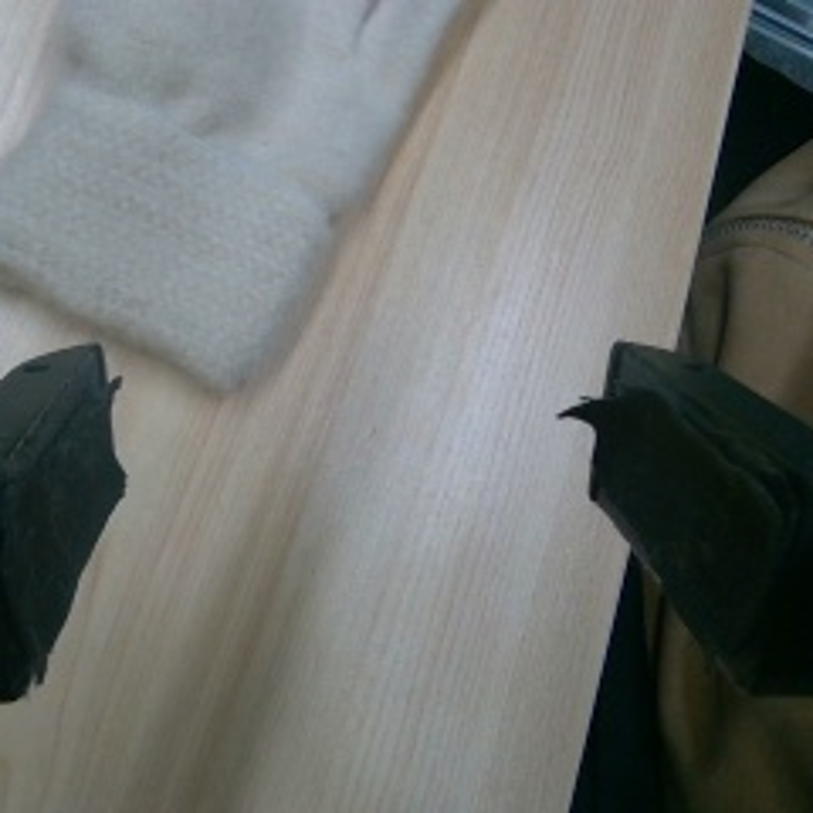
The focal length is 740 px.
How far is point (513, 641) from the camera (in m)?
0.18
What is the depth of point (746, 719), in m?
0.21
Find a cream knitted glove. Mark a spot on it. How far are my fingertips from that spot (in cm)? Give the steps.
Where the fingertips would meet: at (341, 374), depth ~ 10.8 cm
Cream knitted glove: at (194, 157), depth ~ 17.4 cm
Ahead = object depth - fingertip depth = 17.4 - 10.8 = 6.6 cm
Right of the fingertips ~ -3.2 cm
Down from the fingertips ~ -5.4 cm
Total distance = sqrt(ahead**2 + right**2 + down**2) = sqrt(6.6**2 + (-3.2)**2 + (-5.4)**2) = 9.1 cm
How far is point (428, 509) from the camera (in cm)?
18.3
